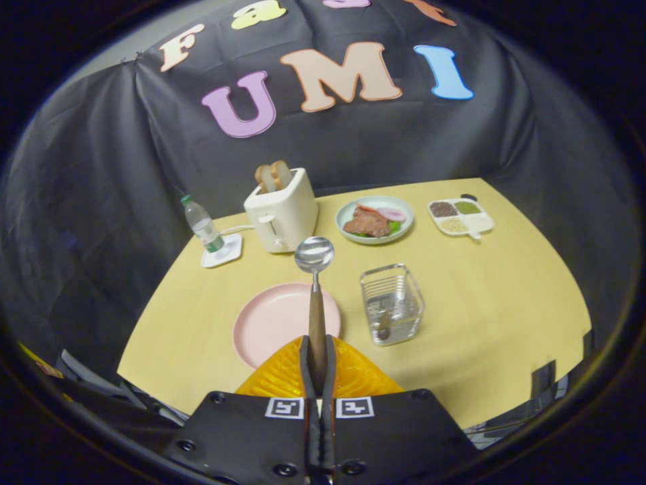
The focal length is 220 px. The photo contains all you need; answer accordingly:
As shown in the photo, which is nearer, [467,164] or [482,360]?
[482,360]

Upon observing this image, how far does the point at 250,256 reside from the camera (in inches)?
24.21

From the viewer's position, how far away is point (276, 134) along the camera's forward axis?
70.5 cm

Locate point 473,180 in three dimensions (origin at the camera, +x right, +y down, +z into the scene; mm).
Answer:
(581, -283, 676)

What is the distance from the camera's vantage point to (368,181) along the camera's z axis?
2.618ft

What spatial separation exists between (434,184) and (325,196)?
41.0 cm

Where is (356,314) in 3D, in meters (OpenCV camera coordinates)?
(0.062, 0.151, 0.382)

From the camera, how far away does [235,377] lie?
305 millimetres

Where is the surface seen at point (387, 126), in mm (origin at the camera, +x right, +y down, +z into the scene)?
(221, -457, 637)

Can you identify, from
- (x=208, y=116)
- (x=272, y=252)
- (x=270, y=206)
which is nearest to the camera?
(x=270, y=206)

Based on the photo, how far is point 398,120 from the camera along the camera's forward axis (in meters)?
0.61

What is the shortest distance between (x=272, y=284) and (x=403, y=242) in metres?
0.33

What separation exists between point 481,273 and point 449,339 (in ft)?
0.60

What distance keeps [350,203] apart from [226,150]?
569mm

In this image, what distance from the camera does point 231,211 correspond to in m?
0.97

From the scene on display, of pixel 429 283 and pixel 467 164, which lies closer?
pixel 429 283

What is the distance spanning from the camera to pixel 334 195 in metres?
0.80

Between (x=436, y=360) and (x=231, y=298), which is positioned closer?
(x=436, y=360)

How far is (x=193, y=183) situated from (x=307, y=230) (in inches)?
27.65

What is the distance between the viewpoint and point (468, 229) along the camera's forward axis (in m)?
0.45

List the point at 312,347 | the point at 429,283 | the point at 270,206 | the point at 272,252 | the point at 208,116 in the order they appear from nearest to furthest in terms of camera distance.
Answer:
1. the point at 312,347
2. the point at 429,283
3. the point at 270,206
4. the point at 272,252
5. the point at 208,116

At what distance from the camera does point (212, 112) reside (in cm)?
63.5

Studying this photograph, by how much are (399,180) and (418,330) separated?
2.110ft
